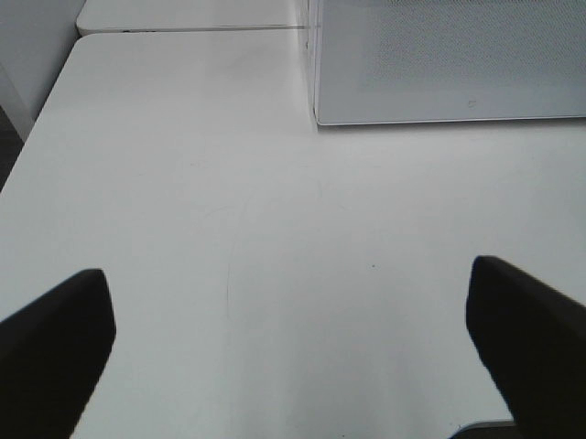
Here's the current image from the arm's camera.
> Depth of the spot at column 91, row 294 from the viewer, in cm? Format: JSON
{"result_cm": 10.9}
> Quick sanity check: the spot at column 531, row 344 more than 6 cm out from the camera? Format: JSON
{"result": true}
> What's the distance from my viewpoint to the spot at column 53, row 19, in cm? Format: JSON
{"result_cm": 63.7}
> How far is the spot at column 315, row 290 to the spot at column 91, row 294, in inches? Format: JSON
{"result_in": 12.2}
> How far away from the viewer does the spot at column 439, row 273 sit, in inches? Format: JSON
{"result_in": 16.4}
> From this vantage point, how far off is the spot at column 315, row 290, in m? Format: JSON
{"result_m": 0.406}
